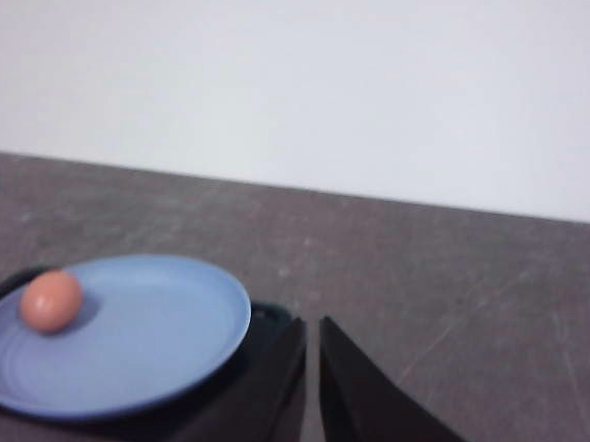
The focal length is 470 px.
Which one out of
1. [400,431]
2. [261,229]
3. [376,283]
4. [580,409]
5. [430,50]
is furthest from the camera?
[430,50]

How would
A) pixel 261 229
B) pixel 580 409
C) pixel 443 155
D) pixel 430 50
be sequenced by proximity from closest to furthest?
pixel 580 409, pixel 261 229, pixel 430 50, pixel 443 155

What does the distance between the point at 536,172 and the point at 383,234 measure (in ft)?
0.900

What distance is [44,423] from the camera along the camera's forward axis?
0.307 m

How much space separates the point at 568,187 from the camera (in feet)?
2.294

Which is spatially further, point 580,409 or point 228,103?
point 228,103

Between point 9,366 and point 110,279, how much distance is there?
113mm

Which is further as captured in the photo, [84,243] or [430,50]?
[430,50]

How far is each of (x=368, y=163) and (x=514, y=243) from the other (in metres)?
0.240

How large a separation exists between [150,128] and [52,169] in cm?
16.1

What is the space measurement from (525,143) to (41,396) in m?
0.666

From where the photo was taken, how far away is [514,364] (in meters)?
0.397

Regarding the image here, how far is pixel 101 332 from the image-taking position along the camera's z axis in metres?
0.382

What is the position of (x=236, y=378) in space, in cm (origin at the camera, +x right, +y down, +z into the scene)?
(-4.4, 11.7, 35.1)

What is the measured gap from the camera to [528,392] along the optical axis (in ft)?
1.200

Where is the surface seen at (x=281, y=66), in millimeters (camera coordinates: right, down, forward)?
(-19, -226, 684)

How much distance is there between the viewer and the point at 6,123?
30.67 inches

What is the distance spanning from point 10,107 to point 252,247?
50.3 centimetres

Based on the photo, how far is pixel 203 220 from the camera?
0.613 m

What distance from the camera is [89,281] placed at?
0.426 metres

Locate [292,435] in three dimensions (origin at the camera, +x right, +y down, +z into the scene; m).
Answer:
(0.000, 0.041, 0.090)

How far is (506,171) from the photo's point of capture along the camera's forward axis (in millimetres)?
702

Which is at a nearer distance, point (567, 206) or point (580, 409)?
point (580, 409)
